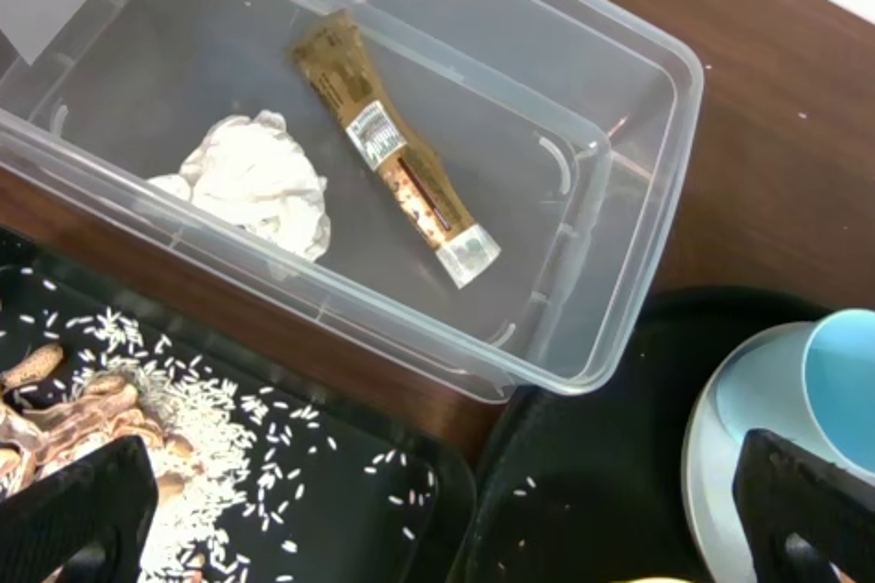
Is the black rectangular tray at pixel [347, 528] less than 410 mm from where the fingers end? yes
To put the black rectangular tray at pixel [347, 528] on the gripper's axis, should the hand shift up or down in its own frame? down
